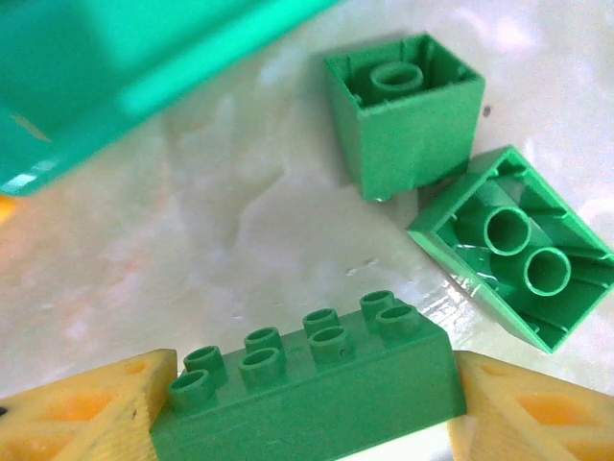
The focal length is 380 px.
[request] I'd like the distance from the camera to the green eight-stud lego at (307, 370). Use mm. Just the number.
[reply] 74
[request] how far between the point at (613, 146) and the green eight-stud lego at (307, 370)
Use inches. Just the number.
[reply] 4.9
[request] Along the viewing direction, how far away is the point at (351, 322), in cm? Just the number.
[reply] 9.5
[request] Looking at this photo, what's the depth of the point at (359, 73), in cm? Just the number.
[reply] 10.8
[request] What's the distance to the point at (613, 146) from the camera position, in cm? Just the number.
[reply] 12.3
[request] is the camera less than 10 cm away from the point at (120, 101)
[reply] yes
